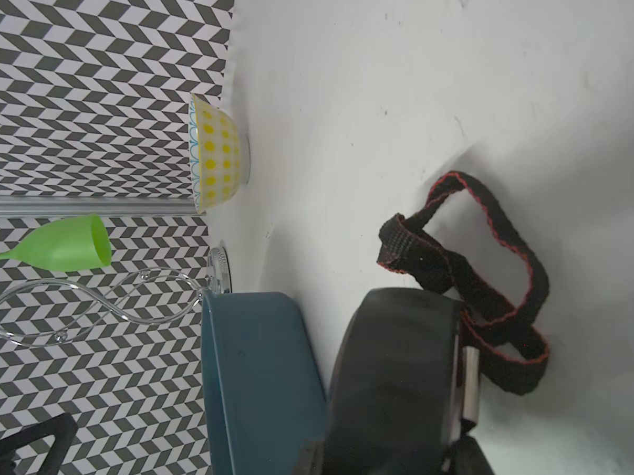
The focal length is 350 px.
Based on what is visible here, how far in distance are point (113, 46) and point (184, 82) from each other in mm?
88

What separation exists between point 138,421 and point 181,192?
435 millimetres

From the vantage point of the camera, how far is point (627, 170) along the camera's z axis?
0.071 metres

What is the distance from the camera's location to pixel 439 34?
0.124 meters

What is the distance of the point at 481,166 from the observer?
108mm

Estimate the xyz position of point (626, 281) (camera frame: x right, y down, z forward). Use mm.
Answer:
(70, 9, 71)

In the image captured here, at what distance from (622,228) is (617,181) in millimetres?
10

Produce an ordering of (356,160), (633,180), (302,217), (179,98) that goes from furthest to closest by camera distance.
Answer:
1. (179,98)
2. (302,217)
3. (356,160)
4. (633,180)

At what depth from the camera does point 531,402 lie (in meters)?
0.093

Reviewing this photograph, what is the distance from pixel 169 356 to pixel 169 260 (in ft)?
0.616

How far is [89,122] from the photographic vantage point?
0.585 meters

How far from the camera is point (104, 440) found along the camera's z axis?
694 mm

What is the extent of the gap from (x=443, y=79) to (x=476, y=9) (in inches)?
0.85

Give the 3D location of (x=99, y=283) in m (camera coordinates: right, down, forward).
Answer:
(-0.418, 0.086, 0.746)

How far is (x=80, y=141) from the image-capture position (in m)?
0.622

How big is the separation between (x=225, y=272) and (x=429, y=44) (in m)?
0.476

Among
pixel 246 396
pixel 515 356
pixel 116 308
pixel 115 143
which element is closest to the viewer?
pixel 515 356

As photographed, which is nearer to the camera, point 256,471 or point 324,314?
point 256,471

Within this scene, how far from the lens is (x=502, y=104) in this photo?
10.0cm

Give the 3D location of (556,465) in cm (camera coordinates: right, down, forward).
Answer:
(6.5, 5.8, 8.7)

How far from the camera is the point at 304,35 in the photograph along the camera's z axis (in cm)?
23.9

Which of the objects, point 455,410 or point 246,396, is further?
point 246,396

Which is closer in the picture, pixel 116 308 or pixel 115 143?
pixel 115 143
